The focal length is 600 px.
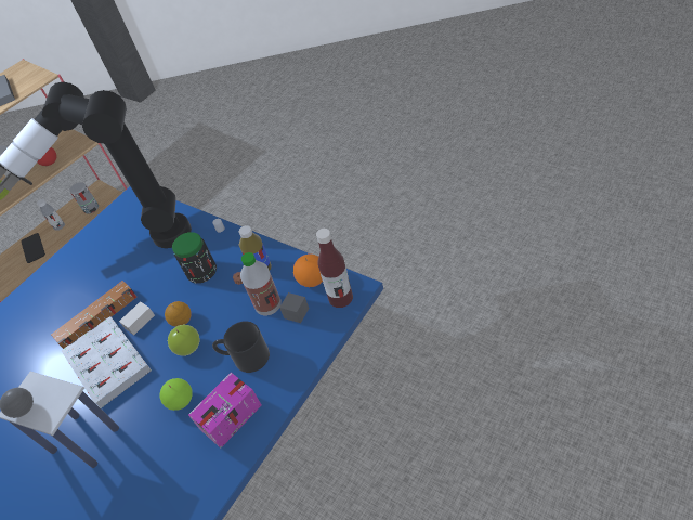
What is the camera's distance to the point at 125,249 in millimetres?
1679

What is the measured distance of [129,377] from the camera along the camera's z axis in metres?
1.365

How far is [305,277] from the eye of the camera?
1.434 m

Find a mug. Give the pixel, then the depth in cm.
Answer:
(242, 341), 138.9 cm

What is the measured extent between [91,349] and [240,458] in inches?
19.20

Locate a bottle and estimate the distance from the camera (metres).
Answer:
[253,245], 1.458 metres

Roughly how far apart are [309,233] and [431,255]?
552 millimetres

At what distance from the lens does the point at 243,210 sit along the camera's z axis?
278.8 centimetres

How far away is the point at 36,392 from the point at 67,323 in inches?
12.79

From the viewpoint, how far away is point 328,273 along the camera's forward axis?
4.371 feet

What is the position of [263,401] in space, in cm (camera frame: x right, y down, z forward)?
(-18.0, 30.7, 130.1)

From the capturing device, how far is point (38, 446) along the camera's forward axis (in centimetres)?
131.6

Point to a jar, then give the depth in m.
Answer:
(194,257), 1.477 m

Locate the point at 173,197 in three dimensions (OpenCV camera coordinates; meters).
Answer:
(-0.469, -0.169, 1.626)

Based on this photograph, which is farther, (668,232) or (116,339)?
(668,232)

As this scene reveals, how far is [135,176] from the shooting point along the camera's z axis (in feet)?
4.859

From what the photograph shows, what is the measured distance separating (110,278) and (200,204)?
4.242 ft

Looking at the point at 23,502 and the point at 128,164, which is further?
the point at 128,164

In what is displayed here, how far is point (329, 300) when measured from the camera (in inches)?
56.21

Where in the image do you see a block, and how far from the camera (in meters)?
(136,317), 1.466 meters

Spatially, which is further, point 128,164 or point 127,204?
point 127,204
